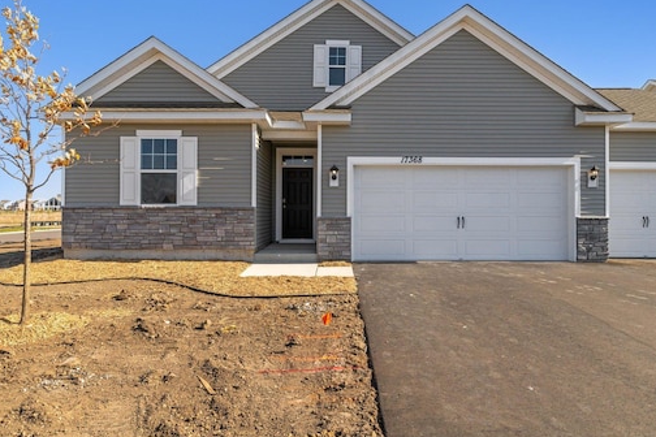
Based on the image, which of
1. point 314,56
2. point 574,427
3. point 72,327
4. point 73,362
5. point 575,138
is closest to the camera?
point 574,427

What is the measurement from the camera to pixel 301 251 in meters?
10.7

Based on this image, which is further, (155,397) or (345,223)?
(345,223)

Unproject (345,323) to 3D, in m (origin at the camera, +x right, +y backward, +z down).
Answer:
(0.23, -5.34, 1.32)

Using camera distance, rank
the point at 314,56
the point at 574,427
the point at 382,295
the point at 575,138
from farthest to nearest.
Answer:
1. the point at 314,56
2. the point at 575,138
3. the point at 382,295
4. the point at 574,427

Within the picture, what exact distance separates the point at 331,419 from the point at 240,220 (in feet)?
24.5

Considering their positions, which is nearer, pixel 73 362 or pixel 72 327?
pixel 73 362

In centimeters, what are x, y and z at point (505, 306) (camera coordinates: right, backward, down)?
(260, -607, 128)

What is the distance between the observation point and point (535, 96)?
9956 millimetres

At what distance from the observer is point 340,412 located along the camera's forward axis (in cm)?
318

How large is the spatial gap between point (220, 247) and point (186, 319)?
181 inches

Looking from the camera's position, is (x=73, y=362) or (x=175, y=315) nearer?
(x=73, y=362)

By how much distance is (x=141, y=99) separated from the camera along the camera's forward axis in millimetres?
10395

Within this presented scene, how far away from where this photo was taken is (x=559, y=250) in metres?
10.2

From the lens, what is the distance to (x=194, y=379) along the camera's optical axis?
379cm

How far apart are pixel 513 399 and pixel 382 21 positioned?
12.3 meters

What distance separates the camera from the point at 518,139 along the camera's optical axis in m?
10.00

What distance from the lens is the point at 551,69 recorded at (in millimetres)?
9727

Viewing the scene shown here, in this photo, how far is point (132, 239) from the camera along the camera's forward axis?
33.3 ft

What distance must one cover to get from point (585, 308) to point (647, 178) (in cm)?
703

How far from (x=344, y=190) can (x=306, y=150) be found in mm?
3260

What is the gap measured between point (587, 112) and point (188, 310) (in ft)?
31.7

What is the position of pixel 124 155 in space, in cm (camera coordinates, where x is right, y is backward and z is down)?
(-483, -1011, -151)
